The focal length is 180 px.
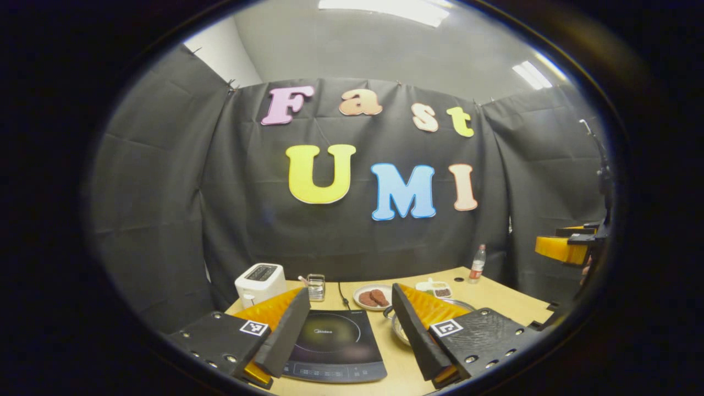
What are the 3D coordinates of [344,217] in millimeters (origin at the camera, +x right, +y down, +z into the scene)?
(-34, 87, 853)

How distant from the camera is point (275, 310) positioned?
0.316ft

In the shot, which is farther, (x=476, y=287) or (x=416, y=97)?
(x=416, y=97)

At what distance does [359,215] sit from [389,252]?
280 millimetres

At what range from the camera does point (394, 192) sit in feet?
2.906

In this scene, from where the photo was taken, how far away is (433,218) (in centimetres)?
91.4

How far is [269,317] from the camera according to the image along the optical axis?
8.5 cm

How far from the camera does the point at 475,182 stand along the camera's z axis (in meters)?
0.941

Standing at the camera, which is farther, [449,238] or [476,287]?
[449,238]

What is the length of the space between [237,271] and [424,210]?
111.5cm

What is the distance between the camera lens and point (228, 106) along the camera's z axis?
791 millimetres

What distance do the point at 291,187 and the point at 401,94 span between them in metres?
0.941

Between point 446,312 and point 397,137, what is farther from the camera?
point 397,137

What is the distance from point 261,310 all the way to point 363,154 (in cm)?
87.0

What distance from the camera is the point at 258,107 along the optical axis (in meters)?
0.812

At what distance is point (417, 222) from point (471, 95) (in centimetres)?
190.0

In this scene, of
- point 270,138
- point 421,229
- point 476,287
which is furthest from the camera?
point 421,229

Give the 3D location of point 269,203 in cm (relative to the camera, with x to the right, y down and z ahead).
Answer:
(-40.7, 1.1, 80.2)

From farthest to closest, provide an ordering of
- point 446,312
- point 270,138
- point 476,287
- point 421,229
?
1. point 421,229
2. point 270,138
3. point 476,287
4. point 446,312

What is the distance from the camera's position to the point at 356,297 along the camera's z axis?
24.97 inches

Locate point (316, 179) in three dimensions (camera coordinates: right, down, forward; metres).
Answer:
(-0.171, -0.123, 0.841)

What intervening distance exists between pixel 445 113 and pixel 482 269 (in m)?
1.108

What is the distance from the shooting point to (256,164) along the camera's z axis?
2.623 ft
